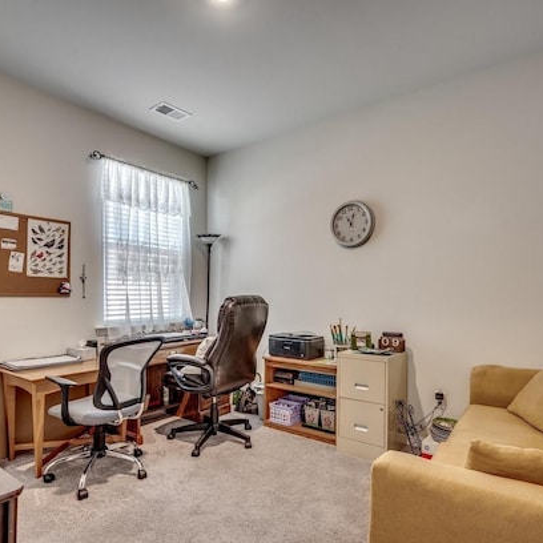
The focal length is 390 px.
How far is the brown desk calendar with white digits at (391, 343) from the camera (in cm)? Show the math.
Endpoints: (378, 342), (405, 342)
True size: about 22.6 cm
Size in the image = 405 - 378 = 27 px
Distance from the camera = focal length * true size / size in the image = 390 * 22.6 / 27 = 326.4 cm
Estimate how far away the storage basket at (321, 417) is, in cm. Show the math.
Endpoints: (320, 397), (320, 430)
True size: about 28.5 cm
Size in the image = 430 - 397 = 33 px
Distance from the camera = focal length * true size / size in the image = 390 * 28.5 / 33 = 336.8 cm
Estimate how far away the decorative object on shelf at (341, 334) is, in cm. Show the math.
Endpoints: (340, 317), (340, 347)
True size: about 27.4 cm
Size in the image = 347 - 317 = 30 px
Distance from the camera = focal length * true size / size in the image = 390 * 27.4 / 30 = 356.2 cm
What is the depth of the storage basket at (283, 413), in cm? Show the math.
Endpoints: (268, 411), (302, 411)
True size: about 30.6 cm
Size in the image = 302 - 268 = 34 px
Distance from the camera = focal length * true size / size in the image = 390 * 30.6 / 34 = 351.0 cm
